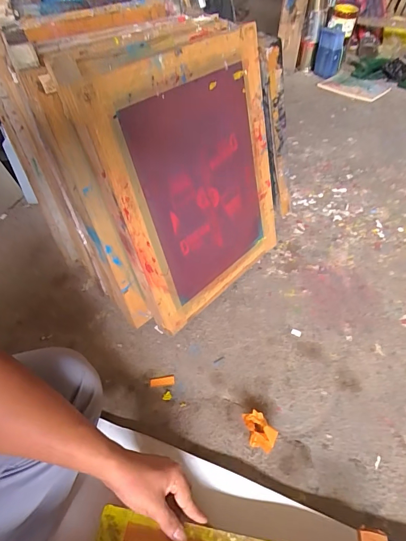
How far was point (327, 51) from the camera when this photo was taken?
1.579 m

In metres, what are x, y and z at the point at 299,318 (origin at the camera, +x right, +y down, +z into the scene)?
(0.210, 0.103, 0.761)

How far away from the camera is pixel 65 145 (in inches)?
20.23

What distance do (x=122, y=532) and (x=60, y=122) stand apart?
1.853 feet

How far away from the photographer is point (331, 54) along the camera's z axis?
1545 millimetres

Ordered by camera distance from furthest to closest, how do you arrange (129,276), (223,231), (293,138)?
(293,138), (223,231), (129,276)

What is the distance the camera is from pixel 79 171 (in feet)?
1.751

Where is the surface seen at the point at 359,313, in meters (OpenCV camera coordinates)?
(0.341, 0.094, 0.765)

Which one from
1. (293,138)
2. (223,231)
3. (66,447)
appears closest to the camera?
(66,447)

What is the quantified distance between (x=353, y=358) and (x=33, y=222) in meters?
0.867

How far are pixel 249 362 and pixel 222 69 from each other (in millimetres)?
534

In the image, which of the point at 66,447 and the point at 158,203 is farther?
the point at 158,203

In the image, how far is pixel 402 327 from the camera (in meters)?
0.745

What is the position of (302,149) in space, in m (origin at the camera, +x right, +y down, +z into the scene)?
(0.347, -0.421, 1.222)

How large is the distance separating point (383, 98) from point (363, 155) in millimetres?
511

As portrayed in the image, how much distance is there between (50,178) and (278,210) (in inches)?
22.86

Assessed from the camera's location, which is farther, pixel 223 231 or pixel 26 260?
pixel 26 260

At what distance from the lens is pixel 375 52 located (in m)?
1.761

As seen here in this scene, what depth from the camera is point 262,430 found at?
0.582 m

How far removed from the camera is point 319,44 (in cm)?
159.5

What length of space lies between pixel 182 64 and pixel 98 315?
50.4 centimetres

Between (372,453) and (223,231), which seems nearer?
(372,453)

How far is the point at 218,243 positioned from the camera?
2.428ft
